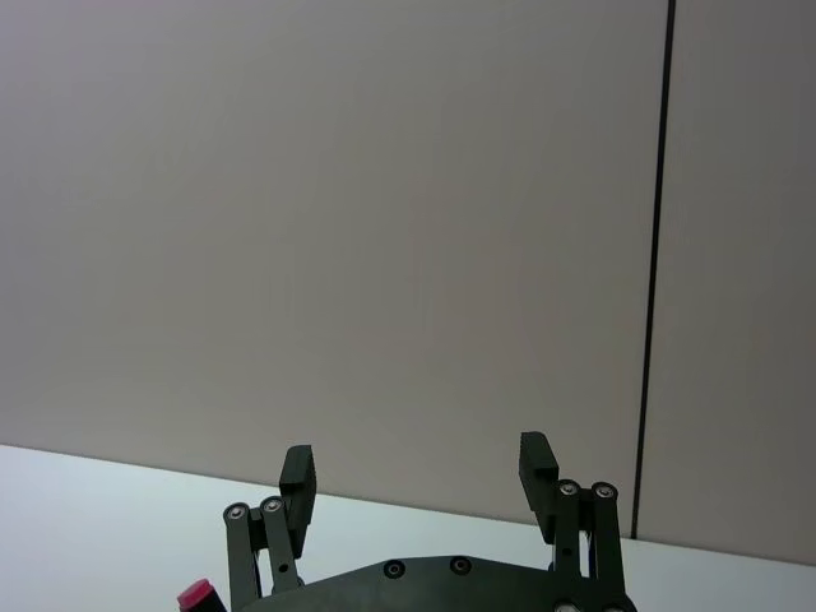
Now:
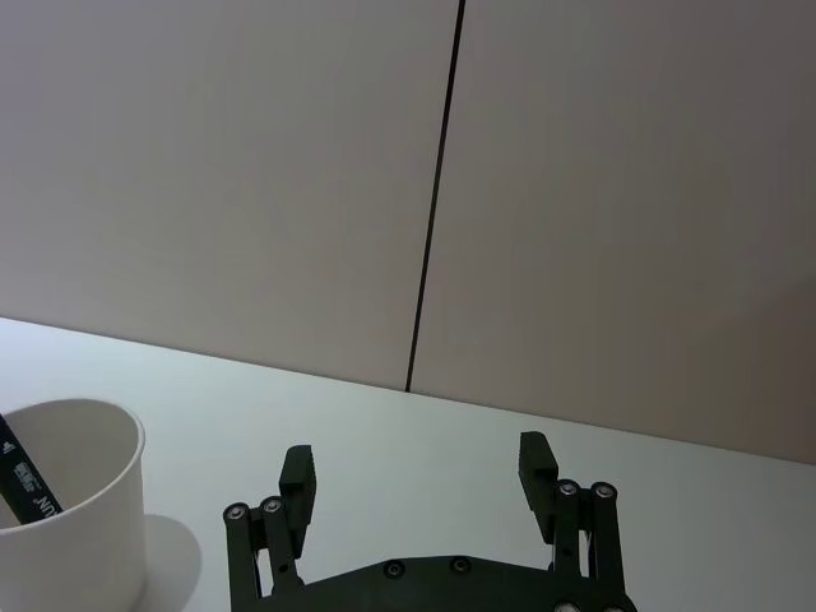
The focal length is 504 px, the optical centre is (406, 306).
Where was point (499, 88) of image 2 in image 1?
[744, 189]
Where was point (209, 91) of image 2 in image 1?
[402, 244]
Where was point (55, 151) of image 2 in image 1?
[252, 321]
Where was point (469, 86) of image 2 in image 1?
[704, 193]
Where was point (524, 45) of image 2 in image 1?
[774, 136]
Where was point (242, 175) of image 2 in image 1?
[439, 324]
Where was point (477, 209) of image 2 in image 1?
[730, 331]
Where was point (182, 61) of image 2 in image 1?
[374, 220]
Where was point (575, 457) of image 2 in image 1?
out of view
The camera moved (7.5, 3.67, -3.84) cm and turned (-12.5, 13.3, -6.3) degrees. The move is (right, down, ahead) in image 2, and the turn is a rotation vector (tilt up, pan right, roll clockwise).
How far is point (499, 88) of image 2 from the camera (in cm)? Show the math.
Same point in image 1: (744, 189)
Lens distortion: small
Without the rotation = (744, 189) rotated by (12.5, -13.3, 6.3) degrees = (626, 118)
Parallax in x = 626 − 499 = 127 px
Pixels from centre = 626 − 406 = 220 px
Depth = (focal length × move right − pixels from centre × move ahead) ÷ parallax = (504 × 7.5 − 220 × (-3.84)) ÷ 127 = (3780 − (-844.8)) ÷ 127 = 4624.8 ÷ 127 = 36.4 cm
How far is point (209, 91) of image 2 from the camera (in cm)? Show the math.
Same point in image 1: (402, 244)
Lens distortion: small
Without the rotation = (402, 244) rotated by (12.5, -13.3, 6.3) degrees = (293, 117)
Parallax in x = 293 − 209 = 84 px
Pixels from centre = 293 − 406 = -113 px
Depth = (focal length × move right − pixels from centre × move ahead) ÷ parallax = (504 × 7.5 − (-113) × (-3.84)) ÷ 84 = (3780 − 433.92) ÷ 84 = 3346.08 ÷ 84 = 39.8 cm
